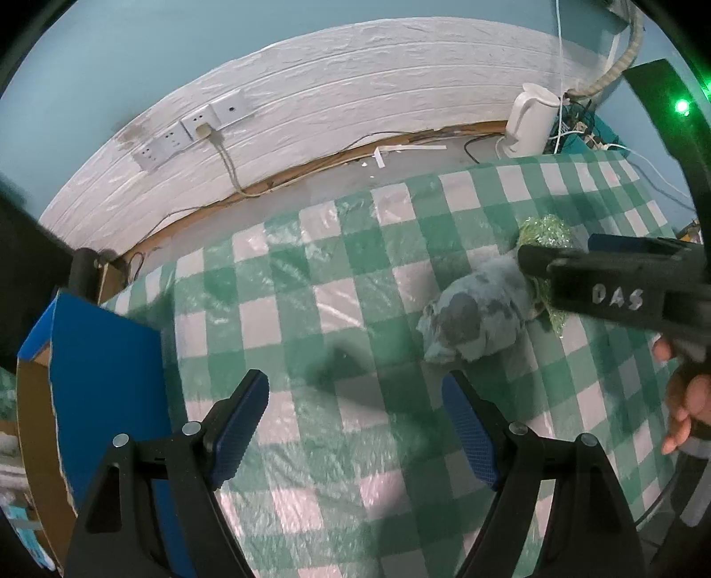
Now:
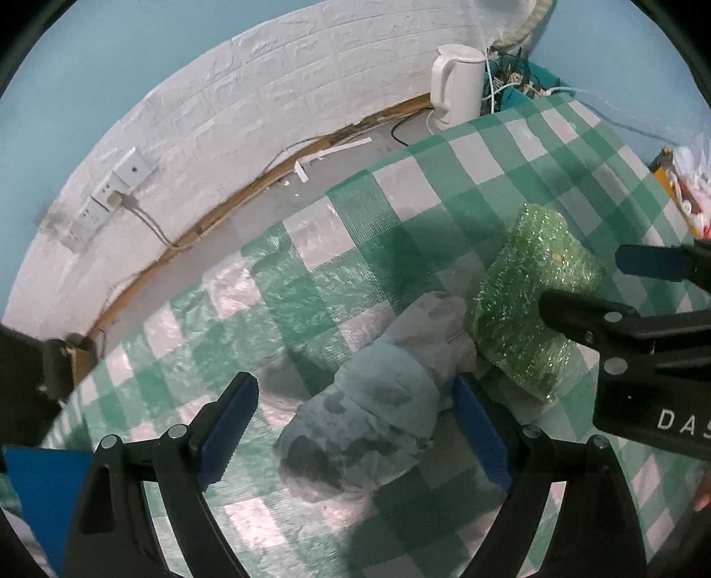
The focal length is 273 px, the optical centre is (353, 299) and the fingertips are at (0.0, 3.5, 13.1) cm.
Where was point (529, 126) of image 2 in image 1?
[588, 170]
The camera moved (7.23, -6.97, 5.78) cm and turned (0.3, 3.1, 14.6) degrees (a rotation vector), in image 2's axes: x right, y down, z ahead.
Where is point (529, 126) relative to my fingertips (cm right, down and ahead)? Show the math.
Same point in image 1: (588, 170)
Lens distortion: too large to triangulate
Depth by eye ≈ 15.7 cm
Right of the camera ≈ 14.6 cm
Down from the camera ≈ -14.3 cm
From the fingertips = (right, down, depth) - fingertips = (14.6, -14.3, 15.7) - (0.0, 3.5, 13.1) = (14.6, -17.8, 2.6) cm
Is that point where the fingertips would close? no
